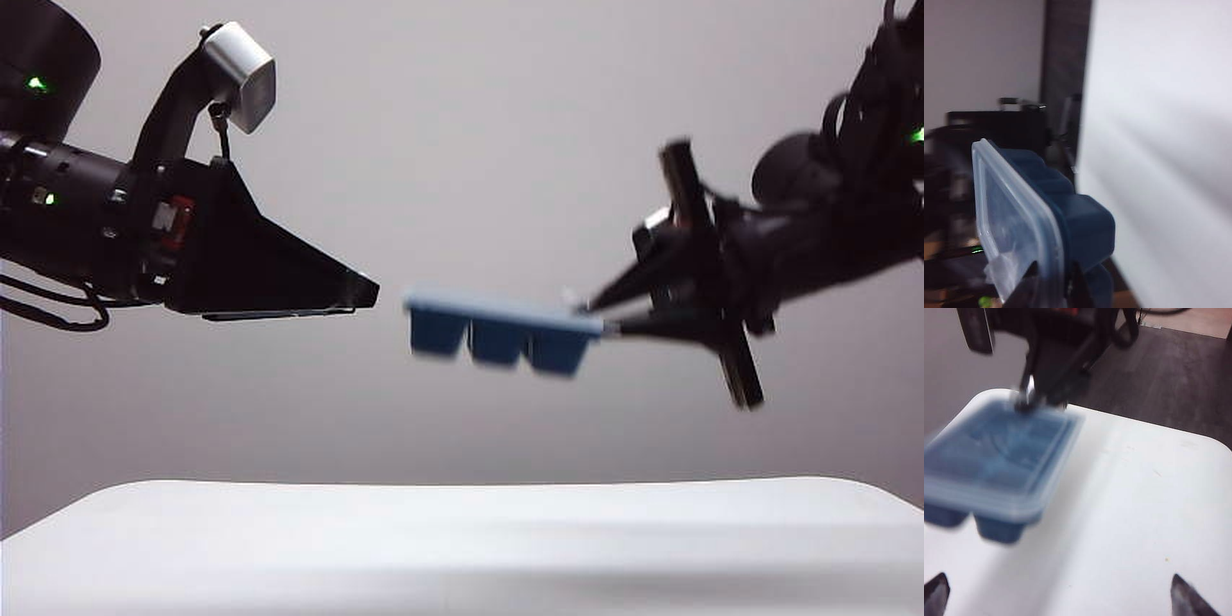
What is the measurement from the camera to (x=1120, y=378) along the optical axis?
200.3 centimetres

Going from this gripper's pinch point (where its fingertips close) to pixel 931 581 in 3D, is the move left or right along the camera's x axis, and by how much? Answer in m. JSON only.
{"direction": "left", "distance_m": 0.037}

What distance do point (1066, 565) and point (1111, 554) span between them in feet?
0.17

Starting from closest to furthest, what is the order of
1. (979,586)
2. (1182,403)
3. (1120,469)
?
(979,586)
(1120,469)
(1182,403)

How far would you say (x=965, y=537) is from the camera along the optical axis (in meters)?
0.33

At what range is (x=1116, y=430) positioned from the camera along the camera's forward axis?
1.603ft

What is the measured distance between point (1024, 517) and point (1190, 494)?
0.30 m

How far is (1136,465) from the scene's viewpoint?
16.82 inches

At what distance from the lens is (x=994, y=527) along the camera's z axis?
14.6 cm

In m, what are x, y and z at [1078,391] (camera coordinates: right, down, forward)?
(0.000, -0.060, 0.246)

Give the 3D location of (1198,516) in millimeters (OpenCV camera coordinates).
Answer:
(151, 68, 361)

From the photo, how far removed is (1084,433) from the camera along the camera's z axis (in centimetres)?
48.0

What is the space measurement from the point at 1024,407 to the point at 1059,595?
18.3 cm

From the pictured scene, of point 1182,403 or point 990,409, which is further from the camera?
point 1182,403

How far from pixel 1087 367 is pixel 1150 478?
0.712ft

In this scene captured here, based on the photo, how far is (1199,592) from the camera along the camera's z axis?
289mm

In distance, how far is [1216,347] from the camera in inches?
99.04

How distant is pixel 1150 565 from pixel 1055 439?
19.3 cm

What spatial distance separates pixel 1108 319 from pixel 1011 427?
11.7 centimetres

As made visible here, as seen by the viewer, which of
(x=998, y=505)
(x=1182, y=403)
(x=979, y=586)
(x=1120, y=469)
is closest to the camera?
(x=998, y=505)

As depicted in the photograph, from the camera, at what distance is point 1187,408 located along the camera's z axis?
5.758ft

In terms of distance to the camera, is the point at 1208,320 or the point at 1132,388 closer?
the point at 1132,388

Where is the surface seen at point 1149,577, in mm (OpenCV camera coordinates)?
(74, 118, 298)

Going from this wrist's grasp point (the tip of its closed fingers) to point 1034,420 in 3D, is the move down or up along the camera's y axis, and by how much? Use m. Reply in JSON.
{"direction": "up", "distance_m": 0.068}

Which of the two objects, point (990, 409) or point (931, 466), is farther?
point (990, 409)

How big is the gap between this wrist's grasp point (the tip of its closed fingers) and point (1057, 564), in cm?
22.1

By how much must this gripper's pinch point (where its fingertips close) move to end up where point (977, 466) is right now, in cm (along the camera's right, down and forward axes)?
(-5.0, -3.6, 7.1)
